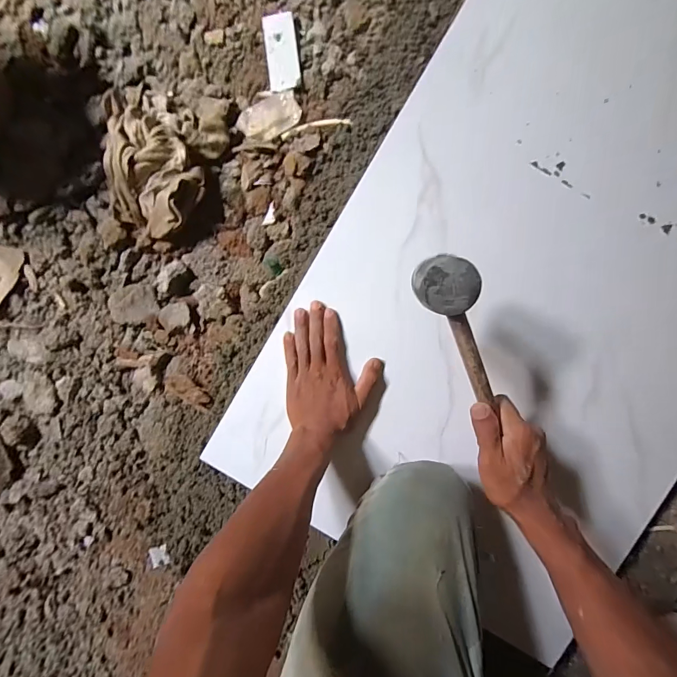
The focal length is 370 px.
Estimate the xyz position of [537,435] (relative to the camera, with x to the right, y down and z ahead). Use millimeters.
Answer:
(213, 104, 393)

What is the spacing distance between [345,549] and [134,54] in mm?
777

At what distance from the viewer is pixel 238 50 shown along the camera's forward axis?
58.5 cm

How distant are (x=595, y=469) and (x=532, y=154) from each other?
44.7 centimetres

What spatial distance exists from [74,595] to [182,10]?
3.095 feet

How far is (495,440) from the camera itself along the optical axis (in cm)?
39.0

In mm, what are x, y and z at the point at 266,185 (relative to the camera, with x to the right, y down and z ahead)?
(-113, -238, 598)

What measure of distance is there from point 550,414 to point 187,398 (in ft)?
1.760

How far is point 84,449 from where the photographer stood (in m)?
0.614

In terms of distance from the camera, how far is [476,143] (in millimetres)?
518

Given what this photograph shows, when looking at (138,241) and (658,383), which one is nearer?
(658,383)

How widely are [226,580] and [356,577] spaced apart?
6.39 inches

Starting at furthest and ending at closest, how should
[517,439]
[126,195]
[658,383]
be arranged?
[126,195]
[658,383]
[517,439]

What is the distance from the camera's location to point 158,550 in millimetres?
612

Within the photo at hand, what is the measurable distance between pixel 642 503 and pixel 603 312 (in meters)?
0.278

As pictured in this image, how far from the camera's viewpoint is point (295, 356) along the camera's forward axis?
0.527 metres

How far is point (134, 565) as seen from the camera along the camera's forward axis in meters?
0.613

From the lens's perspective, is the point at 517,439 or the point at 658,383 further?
the point at 658,383

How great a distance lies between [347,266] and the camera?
0.524m

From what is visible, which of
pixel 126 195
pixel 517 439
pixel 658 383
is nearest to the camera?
pixel 517 439

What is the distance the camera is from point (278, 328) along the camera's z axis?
0.541 meters

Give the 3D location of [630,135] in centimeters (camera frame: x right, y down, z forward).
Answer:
(39.2, -27.1, 50.5)
